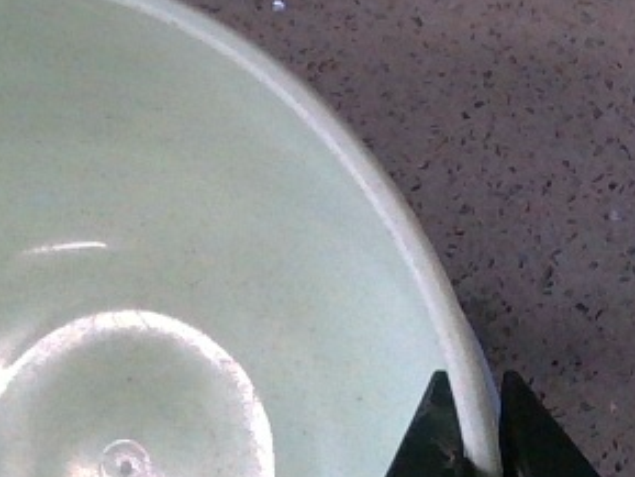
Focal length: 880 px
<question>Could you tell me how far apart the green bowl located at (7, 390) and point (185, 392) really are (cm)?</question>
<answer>3.1 centimeters</answer>
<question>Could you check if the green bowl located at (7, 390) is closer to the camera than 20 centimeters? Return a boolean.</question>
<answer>true</answer>
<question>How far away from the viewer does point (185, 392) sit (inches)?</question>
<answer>6.0 inches</answer>
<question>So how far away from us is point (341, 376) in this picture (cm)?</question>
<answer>13.8 centimeters</answer>
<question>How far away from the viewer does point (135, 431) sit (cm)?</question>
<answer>15.3 centimeters</answer>
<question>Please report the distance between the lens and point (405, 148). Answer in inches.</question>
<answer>8.4 inches</answer>
